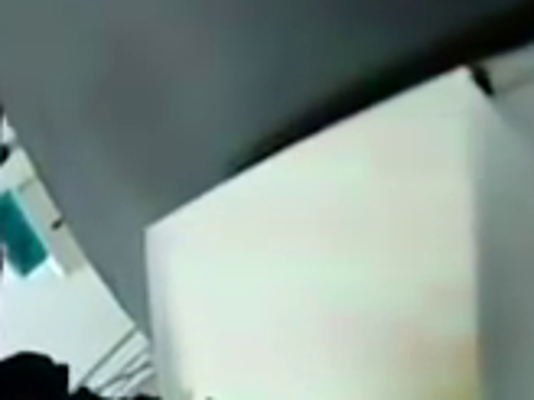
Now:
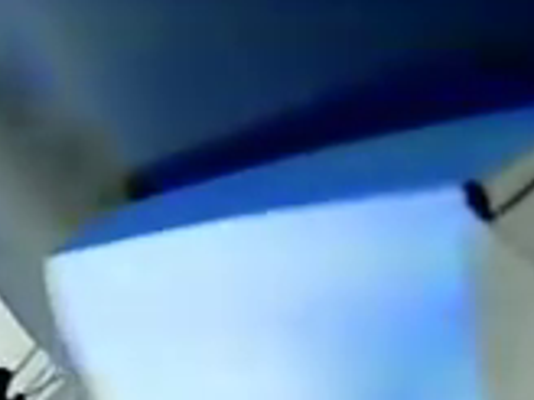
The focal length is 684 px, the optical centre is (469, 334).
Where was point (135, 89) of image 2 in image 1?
[229, 64]
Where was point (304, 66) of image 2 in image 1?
[374, 38]
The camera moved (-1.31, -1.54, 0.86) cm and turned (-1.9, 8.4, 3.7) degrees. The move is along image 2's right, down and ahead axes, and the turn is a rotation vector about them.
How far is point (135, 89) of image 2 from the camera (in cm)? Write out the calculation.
In image 1: (229, 64)
Lens distortion: too large to triangulate
Depth ≈ 16.8 cm
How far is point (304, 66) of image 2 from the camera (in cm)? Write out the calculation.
In image 1: (374, 38)
Lens distortion: too large to triangulate
Depth ≈ 12.7 cm
